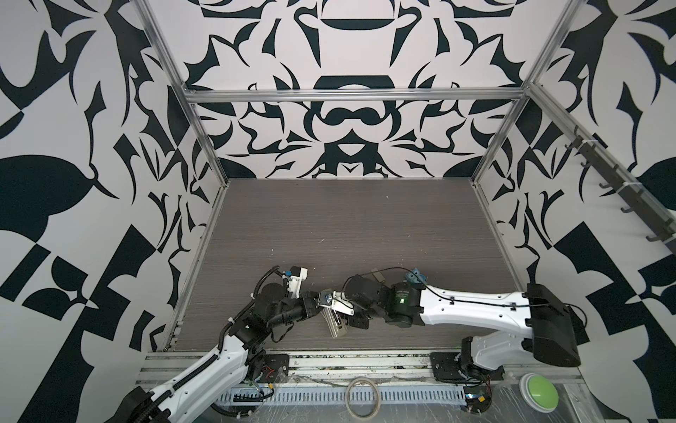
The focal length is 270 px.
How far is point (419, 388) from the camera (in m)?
0.731
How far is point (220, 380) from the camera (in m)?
0.568
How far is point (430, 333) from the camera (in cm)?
80.9
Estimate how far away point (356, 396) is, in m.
0.716
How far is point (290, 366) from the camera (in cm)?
76.6
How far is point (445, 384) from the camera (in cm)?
73.5
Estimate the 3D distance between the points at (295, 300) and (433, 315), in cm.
36.9
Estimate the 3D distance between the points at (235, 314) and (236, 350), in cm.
10.5
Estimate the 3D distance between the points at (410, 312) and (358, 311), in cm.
16.1
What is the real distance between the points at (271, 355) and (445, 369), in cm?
49.5
